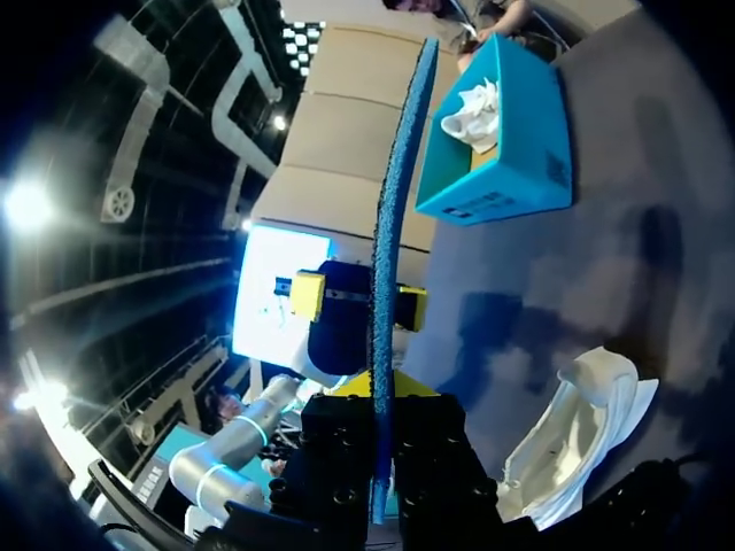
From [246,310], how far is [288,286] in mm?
1745

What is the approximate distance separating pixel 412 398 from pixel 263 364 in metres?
2.477

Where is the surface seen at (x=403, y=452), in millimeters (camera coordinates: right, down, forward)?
(6, 52, 60)

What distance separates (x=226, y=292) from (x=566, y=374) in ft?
18.758

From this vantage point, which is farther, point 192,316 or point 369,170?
point 192,316

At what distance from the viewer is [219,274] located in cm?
427.1

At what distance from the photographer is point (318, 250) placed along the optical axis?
5.652ft

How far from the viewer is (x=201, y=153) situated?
2.879 meters

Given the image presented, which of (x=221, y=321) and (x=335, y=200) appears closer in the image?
(x=335, y=200)

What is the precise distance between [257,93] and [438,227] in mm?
5287

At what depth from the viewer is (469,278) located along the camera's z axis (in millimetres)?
534

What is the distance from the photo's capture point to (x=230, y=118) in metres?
3.061

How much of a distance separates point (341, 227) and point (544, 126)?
1.679 m

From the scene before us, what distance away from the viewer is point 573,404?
15.8 centimetres

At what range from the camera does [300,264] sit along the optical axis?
5.574 feet

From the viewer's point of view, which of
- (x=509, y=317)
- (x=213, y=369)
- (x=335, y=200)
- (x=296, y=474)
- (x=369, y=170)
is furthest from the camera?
(x=213, y=369)

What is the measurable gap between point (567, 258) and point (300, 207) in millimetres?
1880

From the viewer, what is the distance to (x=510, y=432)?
0.923 feet

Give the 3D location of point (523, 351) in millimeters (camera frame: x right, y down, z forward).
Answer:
(212, 106, 315)

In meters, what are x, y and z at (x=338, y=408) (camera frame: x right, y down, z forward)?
(-0.016, 0.044, 0.075)

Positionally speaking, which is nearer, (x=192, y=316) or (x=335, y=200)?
(x=335, y=200)

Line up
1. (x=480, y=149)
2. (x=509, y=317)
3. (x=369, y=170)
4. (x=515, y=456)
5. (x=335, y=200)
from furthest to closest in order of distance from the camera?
(x=369, y=170), (x=335, y=200), (x=480, y=149), (x=509, y=317), (x=515, y=456)

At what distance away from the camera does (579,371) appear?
0.401ft
